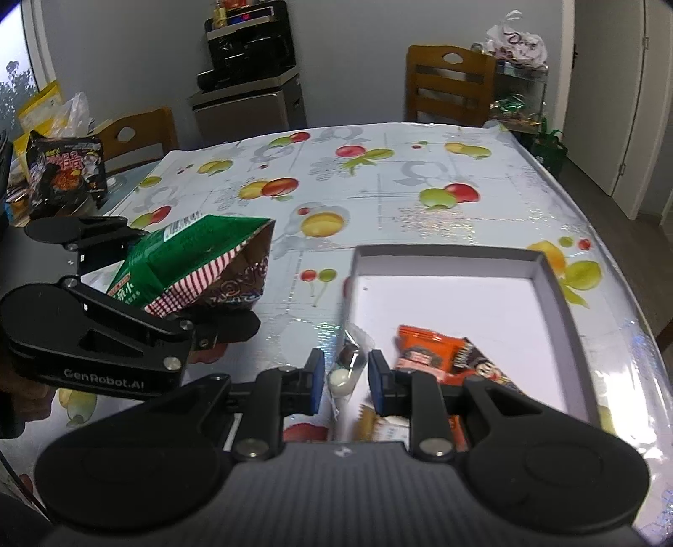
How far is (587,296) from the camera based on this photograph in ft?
0.846

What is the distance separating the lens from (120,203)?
53.0 centimetres

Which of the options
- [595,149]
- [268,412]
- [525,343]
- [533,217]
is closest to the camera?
[268,412]

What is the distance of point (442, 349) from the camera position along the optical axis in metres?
0.226

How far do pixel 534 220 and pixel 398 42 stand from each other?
49.82 inches

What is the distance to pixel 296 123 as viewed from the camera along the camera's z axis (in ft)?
4.183

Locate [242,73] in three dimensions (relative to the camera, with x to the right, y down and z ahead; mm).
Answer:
(-426, -881, 1071)

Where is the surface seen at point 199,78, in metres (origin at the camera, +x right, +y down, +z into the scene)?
(-0.631, -0.888, 1.059)

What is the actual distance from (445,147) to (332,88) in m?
1.077

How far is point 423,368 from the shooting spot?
21.6cm

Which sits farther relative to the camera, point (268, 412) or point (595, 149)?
point (595, 149)

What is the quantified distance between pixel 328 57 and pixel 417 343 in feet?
4.838

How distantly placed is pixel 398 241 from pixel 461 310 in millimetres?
120

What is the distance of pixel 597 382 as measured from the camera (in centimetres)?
19.7

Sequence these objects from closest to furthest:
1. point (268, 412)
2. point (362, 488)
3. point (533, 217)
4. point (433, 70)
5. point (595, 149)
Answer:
1. point (362, 488)
2. point (268, 412)
3. point (533, 217)
4. point (433, 70)
5. point (595, 149)

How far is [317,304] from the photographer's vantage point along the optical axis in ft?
1.012

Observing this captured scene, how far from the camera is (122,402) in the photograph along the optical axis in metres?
0.242

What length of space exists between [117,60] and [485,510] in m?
2.149

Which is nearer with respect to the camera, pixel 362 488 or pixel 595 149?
pixel 362 488

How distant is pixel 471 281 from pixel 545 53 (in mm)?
1344

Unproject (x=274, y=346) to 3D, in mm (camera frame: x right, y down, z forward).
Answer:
(-63, 61, 279)

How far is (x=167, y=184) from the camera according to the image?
0.580m

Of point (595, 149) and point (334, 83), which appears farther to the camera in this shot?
point (595, 149)
